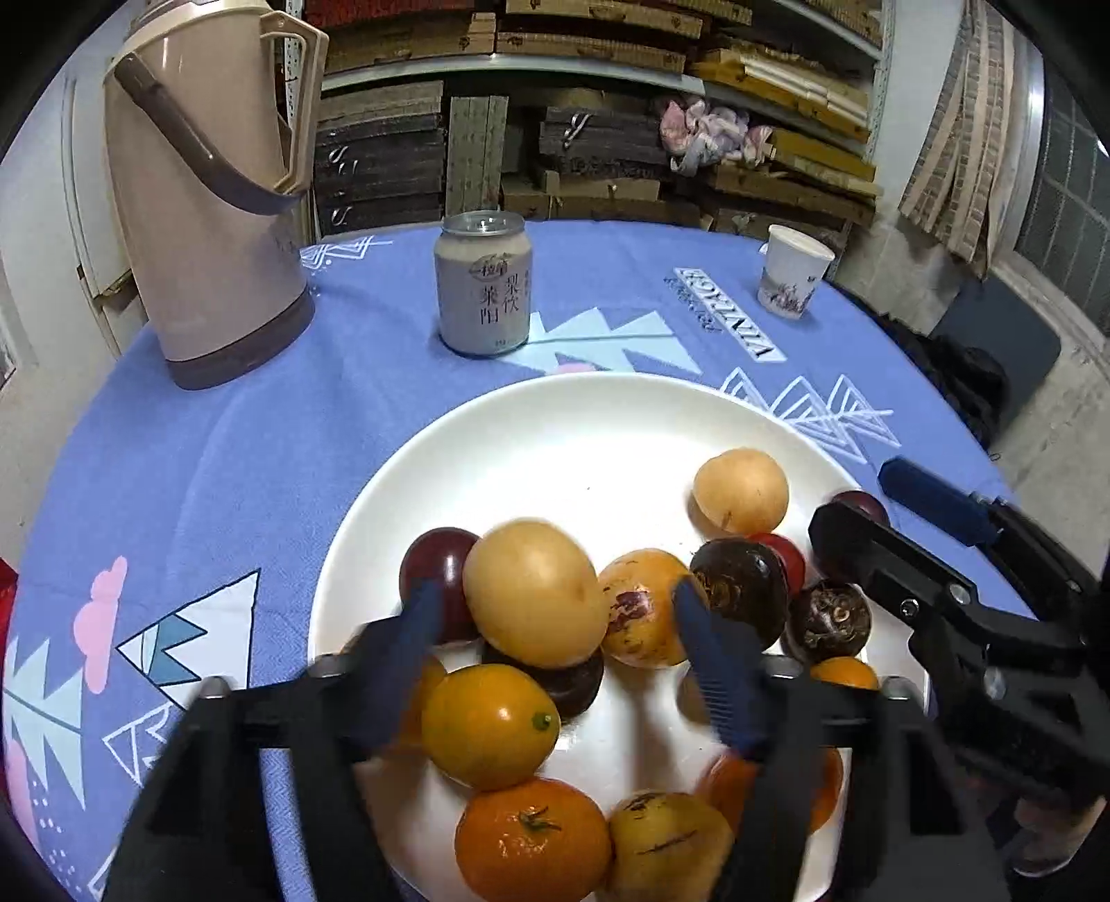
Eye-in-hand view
### Scrolling through this picture from its upper end, which of the metal can seen at (483, 282) or the smooth round yellow fruit seen at (534, 592) do you come across first?
The metal can

### If depth is the z coordinate along the optical axis, pointing away from the lens, is the depth of the metal can seen at (483, 282) higher than that of the smooth round yellow fruit seen at (534, 592)?
Yes

